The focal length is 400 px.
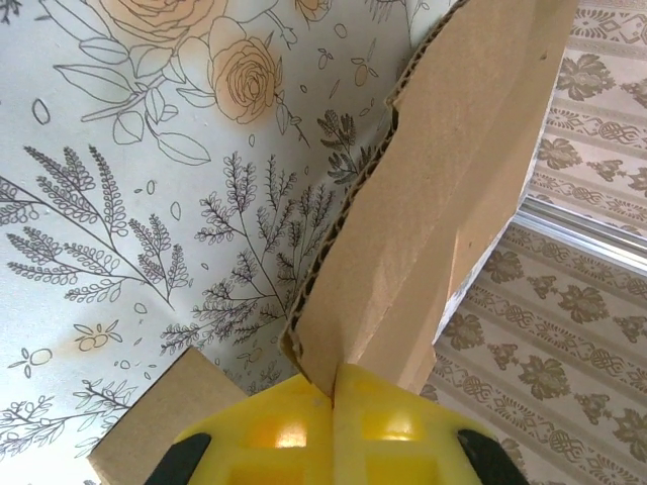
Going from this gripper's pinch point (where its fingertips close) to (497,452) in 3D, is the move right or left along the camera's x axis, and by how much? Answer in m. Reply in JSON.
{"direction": "right", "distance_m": 0.023}

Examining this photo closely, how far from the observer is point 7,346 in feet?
0.348

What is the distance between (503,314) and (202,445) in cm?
68.8

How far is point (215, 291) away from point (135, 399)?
52mm

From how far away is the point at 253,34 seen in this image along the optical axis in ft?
0.404

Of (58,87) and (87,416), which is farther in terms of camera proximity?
(87,416)

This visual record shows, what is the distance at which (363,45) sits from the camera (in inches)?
6.58

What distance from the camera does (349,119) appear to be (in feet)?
0.598

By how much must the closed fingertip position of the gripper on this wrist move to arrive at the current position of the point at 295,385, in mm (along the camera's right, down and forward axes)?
(-8, -5, -12)

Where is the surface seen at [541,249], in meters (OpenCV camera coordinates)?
(0.385, 0.011, 0.703)

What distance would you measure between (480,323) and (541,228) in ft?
0.701

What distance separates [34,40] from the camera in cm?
8.3

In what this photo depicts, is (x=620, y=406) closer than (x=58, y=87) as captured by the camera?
No

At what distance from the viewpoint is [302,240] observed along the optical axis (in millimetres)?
197

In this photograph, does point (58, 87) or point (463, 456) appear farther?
point (58, 87)

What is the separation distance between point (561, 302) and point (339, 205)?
59.5cm

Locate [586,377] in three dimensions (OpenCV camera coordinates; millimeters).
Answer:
(391, 202, 586)

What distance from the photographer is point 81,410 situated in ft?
0.443

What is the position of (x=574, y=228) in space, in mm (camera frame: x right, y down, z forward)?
(428, -25, 675)

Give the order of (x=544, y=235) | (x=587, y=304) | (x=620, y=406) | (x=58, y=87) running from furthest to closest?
(x=544, y=235), (x=587, y=304), (x=620, y=406), (x=58, y=87)

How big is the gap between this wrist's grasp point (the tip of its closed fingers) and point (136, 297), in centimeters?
7.9

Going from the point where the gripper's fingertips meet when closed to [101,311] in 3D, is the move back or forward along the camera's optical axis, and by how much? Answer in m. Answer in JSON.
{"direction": "forward", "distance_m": 0.031}

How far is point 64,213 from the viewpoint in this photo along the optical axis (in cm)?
10.3

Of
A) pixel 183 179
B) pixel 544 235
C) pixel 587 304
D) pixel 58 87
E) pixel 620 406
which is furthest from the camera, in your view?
pixel 544 235

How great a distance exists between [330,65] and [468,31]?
0.100m

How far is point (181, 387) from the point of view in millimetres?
160

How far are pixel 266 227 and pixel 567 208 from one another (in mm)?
684
